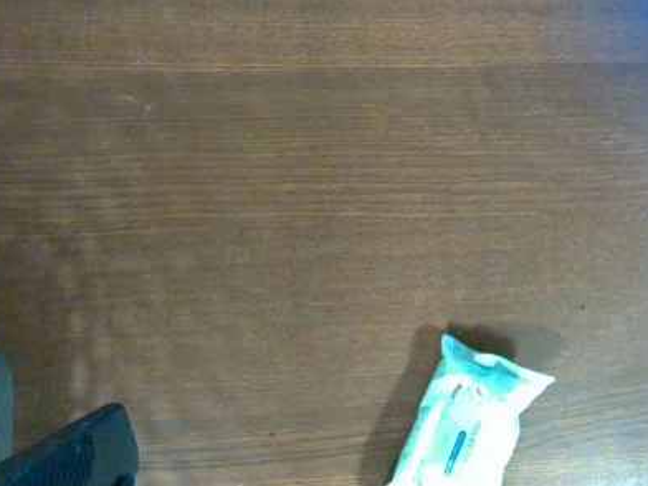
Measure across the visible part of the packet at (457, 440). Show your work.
Real size: about 6.5 cm
Endpoints: (415, 423), (507, 461)
Apparent size = sqrt((507 - 415)^2 + (461 - 423)^2) = 100 px
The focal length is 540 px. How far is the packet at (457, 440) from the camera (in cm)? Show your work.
Depth = focal length * real size / apparent size = 540 * 6.5 / 100 = 35.1 cm
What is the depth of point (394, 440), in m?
0.375
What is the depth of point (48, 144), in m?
0.352
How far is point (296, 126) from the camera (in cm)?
36.6
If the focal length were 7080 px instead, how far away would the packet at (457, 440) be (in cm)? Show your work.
Depth = focal length * real size / apparent size = 7080 * 6.5 / 100 = 460.2 cm
